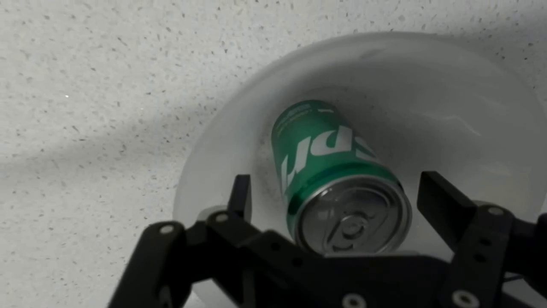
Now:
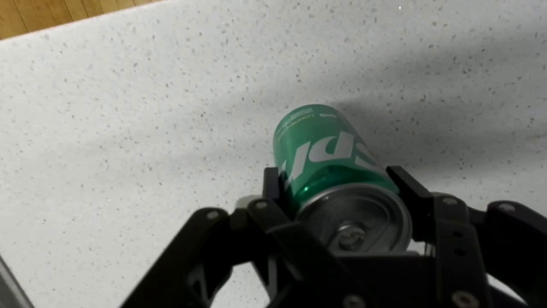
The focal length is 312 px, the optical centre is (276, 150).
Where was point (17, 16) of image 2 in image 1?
out of view
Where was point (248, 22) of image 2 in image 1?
out of view
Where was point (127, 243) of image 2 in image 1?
out of view
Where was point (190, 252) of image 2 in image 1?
on the gripper
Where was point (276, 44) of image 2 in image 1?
out of view
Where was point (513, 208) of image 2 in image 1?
on the gripper
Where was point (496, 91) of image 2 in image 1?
out of view
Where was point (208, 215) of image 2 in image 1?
on the gripper
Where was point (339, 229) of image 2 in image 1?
moved
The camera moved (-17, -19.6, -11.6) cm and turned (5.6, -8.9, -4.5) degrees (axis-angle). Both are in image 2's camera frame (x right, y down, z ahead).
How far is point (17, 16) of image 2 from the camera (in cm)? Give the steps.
Same point in image 1: out of view, so can't triangulate
Depth ≈ 108.8 cm
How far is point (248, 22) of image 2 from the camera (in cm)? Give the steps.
Same point in image 1: out of view, so can't triangulate
Depth ≈ 23.6 cm
